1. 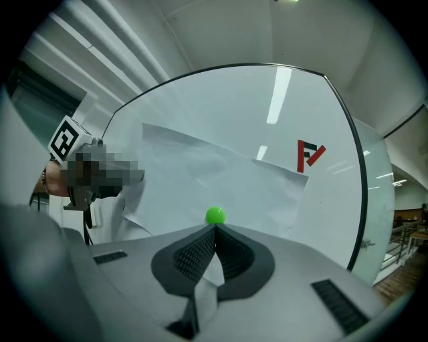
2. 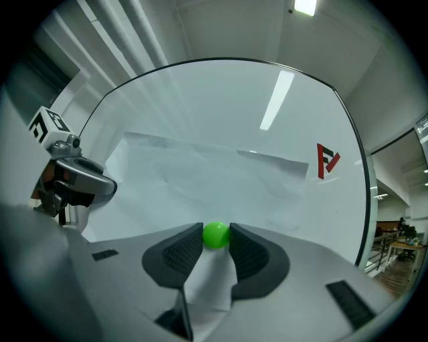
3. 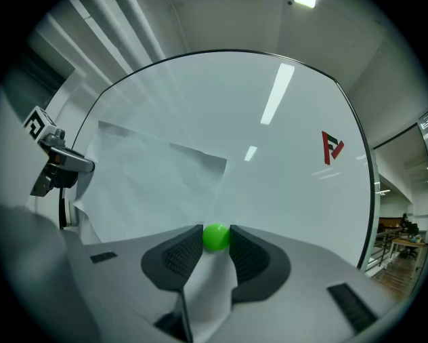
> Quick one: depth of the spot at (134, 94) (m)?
0.217 metres.
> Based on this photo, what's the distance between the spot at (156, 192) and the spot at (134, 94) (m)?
0.314 metres.
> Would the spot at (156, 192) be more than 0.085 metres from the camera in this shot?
Yes.
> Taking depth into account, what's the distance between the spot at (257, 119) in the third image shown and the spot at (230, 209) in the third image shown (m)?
0.128 metres.
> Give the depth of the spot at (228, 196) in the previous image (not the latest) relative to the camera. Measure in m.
0.125 metres.
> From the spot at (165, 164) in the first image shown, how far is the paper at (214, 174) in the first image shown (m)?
0.107 metres.
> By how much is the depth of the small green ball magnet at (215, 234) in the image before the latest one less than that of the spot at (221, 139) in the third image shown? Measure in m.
0.030 metres.
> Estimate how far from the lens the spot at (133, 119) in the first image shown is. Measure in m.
0.326 metres.
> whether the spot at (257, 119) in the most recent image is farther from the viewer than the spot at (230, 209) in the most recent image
Yes.
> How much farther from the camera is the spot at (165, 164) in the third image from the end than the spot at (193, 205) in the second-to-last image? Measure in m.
0.074 metres.
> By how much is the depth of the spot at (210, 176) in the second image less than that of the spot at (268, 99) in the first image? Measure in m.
0.045 metres.
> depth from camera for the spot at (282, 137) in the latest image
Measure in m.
0.121 metres.
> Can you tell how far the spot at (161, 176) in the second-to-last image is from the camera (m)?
0.136 metres.
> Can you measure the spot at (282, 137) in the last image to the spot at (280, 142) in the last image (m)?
0.011 metres.
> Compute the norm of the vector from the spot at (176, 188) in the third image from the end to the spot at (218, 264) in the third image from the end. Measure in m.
0.150 metres.
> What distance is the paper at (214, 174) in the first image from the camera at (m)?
0.168 metres.
